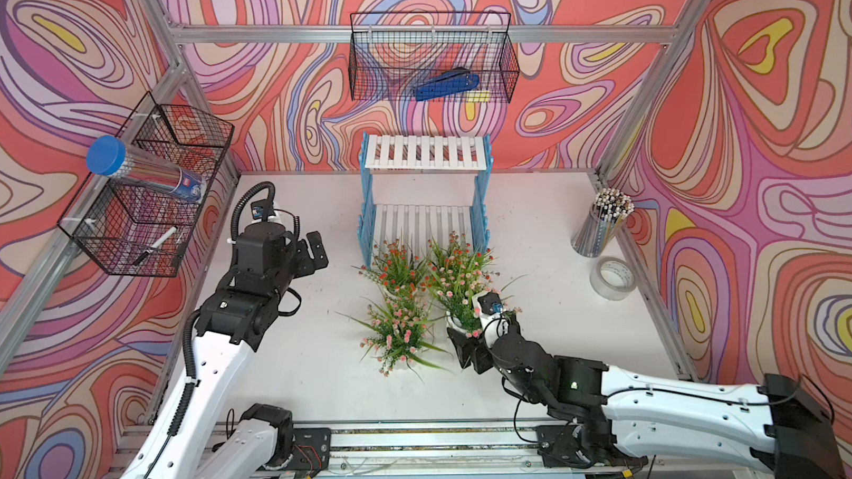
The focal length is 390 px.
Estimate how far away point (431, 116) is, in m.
1.118
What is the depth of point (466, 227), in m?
1.070
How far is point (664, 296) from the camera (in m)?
0.990
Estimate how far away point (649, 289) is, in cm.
101.4
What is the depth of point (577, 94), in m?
1.059
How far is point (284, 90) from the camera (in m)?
1.046
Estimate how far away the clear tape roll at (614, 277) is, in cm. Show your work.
True span ≈ 12.2 cm
Opposite edges: (590, 277), (637, 277)
Span in the image = 637 − 590 = 47 px
Depth = focal length × true span ÷ span in the image = 390 × 12.2 ÷ 47 = 101.2 cm
